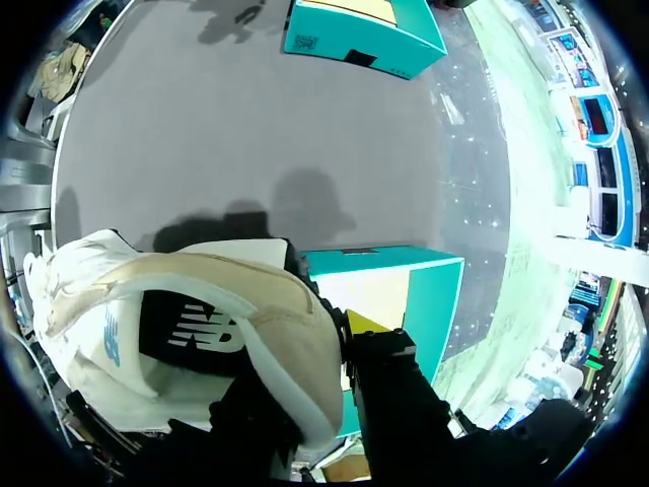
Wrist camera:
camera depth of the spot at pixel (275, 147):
33.9 cm.
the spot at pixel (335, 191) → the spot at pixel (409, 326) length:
32.8 cm.
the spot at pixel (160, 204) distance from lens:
28.9 cm.
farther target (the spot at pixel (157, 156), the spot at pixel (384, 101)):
The spot at pixel (384, 101).
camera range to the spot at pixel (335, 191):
37.6 cm.
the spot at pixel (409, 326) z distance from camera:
42.1 cm.
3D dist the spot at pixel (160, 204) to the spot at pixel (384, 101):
48.1 cm.
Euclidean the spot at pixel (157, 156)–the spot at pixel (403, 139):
48.5 cm.
